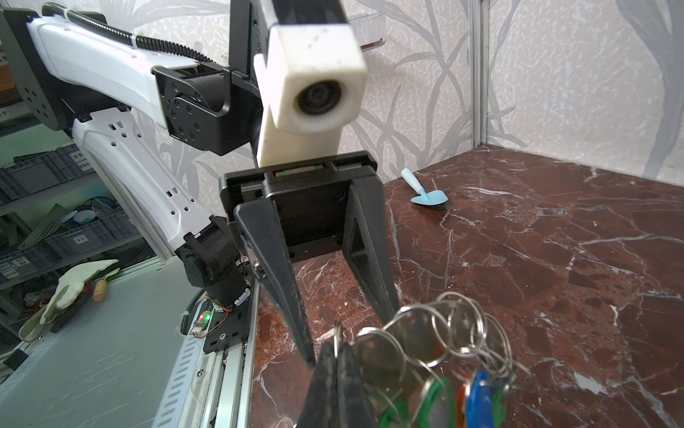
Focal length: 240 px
**Question:** Given the spot at (x=293, y=379) and the spot at (x=542, y=36), return the one closer to the camera. Answer in a sentence.
**Answer:** The spot at (x=293, y=379) is the nearer one.

**Question:** what depth is the spot at (x=52, y=90) at
Tell me briefly.
**Answer:** Around 27.4 cm.

**Question:** How far does the camera sit from the spot at (x=169, y=75)? Answer in a sentence.
**Answer:** Its depth is about 20.1 cm.

